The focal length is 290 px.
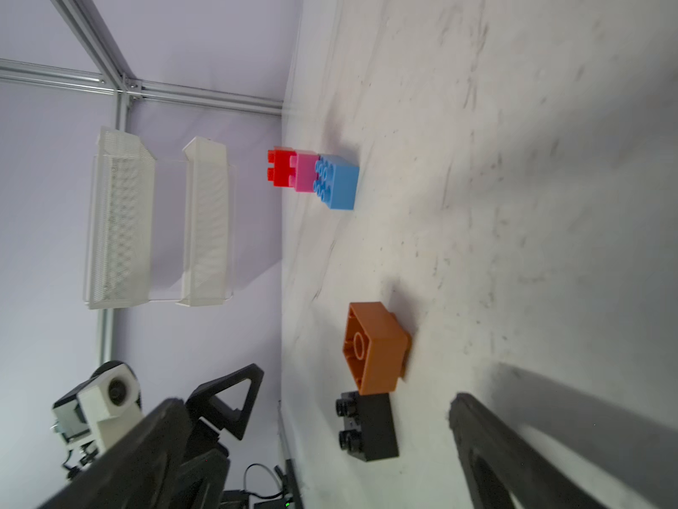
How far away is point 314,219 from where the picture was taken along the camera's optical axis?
1.152 feet

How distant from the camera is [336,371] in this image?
26.0 cm

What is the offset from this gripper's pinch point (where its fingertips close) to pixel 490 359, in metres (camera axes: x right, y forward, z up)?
(0.058, 0.005, 0.016)

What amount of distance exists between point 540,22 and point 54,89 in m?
0.925

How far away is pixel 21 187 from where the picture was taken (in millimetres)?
570

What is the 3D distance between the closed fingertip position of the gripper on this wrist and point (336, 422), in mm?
185

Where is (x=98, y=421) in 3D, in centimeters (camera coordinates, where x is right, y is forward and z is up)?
(-18.0, 20.0, -11.6)

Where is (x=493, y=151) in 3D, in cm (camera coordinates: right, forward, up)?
(5.1, 10.0, 3.2)

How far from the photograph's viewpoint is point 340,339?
248 millimetres

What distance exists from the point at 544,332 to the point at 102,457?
0.387 feet

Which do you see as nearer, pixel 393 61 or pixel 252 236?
pixel 393 61

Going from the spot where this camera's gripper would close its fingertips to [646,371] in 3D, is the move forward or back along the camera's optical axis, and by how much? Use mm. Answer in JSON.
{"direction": "back", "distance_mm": 31}

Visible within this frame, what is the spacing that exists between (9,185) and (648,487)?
95.0cm

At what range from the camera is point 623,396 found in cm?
6.8

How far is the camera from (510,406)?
9.4 cm

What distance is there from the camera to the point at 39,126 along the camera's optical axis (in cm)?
58.5

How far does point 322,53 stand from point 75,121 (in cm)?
66.4

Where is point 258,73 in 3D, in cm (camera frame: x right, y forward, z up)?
(-18.4, 62.6, 38.1)

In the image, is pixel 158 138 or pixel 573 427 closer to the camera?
pixel 573 427

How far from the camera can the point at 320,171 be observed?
232 millimetres

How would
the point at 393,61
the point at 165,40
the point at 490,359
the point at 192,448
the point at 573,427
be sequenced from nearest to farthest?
1. the point at 573,427
2. the point at 490,359
3. the point at 393,61
4. the point at 192,448
5. the point at 165,40

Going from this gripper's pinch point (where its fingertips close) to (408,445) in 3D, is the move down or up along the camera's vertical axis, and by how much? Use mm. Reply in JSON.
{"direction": "down", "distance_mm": 40}

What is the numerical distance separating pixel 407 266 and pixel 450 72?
8.2 centimetres

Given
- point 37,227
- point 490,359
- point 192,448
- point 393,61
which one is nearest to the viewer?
point 490,359

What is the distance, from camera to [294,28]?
0.520 m

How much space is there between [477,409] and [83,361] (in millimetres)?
808

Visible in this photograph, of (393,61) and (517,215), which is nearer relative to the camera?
(517,215)
